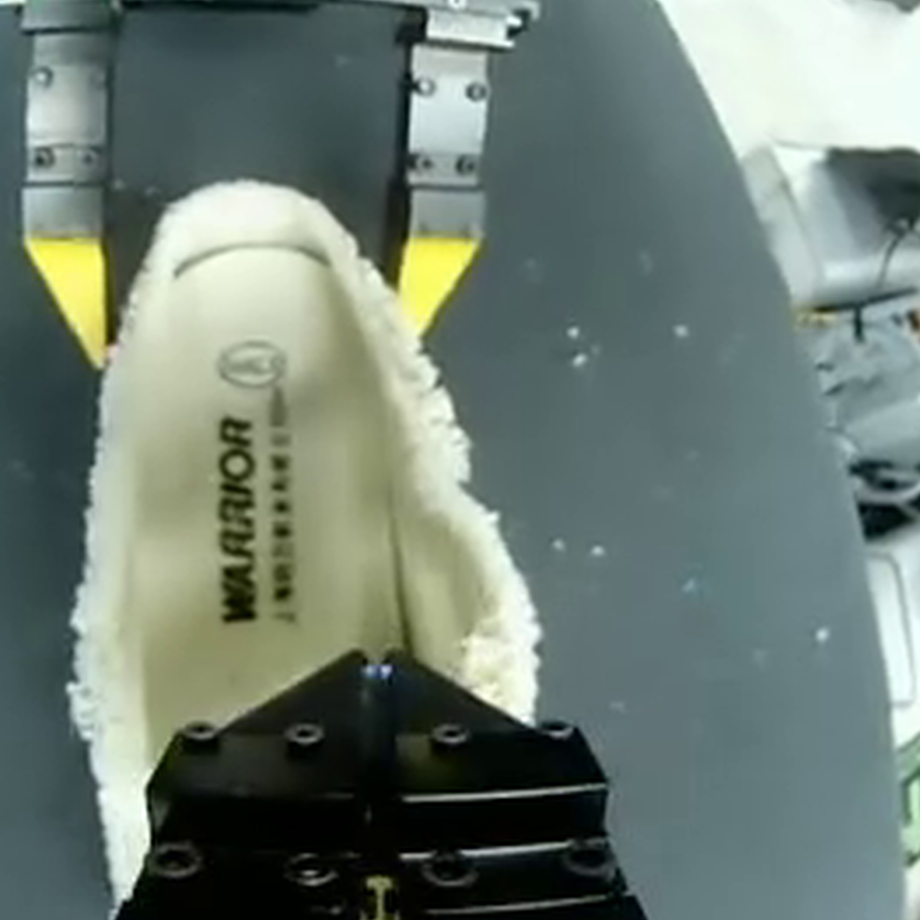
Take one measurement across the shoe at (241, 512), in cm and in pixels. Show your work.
True size ≈ 9.1 cm
Opposite edges: (83, 576), (456, 425)
Apparent size = √((456 - 83)² + (576 - 425)²) = 402 px
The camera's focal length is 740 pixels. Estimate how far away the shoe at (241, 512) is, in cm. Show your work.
Distance from the camera = focal length × true size / apparent size = 740 × 9.1 / 402 = 16.8 cm
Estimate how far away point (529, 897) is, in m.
0.062
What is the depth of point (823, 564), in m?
0.238
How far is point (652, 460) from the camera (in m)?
0.234
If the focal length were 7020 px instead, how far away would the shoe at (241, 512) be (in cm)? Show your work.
Distance from the camera = focal length × true size / apparent size = 7020 × 9.1 / 402 = 158.9 cm
